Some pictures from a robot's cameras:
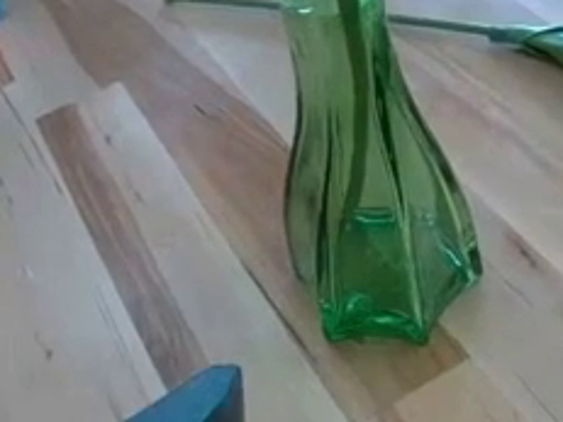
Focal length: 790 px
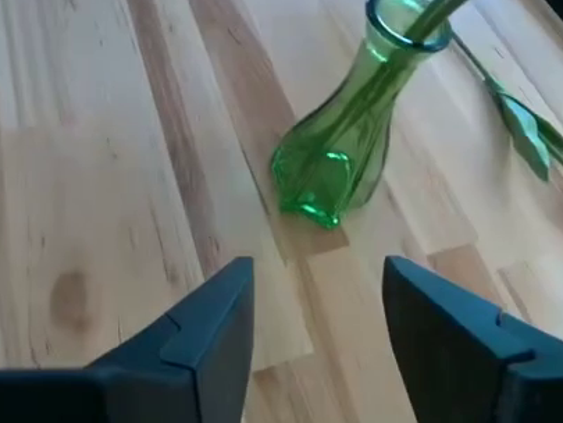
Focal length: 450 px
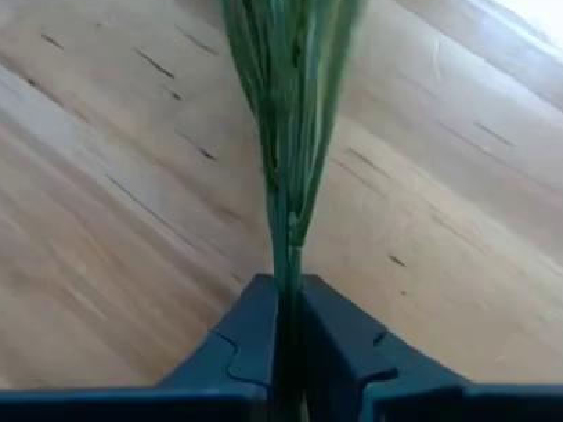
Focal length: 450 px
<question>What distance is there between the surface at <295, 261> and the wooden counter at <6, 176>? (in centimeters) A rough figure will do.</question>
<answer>~7 cm</answer>
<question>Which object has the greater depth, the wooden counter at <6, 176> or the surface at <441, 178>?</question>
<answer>the surface at <441, 178></answer>
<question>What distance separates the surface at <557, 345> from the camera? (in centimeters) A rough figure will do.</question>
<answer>~13 cm</answer>
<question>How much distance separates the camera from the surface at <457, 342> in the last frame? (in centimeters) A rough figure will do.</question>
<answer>~12 cm</answer>
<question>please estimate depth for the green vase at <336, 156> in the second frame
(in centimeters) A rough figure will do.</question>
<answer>~23 cm</answer>
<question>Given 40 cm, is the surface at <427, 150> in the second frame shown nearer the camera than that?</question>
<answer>yes</answer>
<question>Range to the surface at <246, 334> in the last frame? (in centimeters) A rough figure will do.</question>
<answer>~7 cm</answer>
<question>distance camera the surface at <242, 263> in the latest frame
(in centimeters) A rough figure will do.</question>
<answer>~11 cm</answer>
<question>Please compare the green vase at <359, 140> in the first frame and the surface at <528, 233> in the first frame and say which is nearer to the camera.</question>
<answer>the green vase at <359, 140> in the first frame</answer>
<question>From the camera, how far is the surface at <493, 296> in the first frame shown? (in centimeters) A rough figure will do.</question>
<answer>~26 cm</answer>
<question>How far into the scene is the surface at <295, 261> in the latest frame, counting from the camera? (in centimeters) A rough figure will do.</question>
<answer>~11 cm</answer>
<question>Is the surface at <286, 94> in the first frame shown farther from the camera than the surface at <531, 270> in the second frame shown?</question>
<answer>yes</answer>
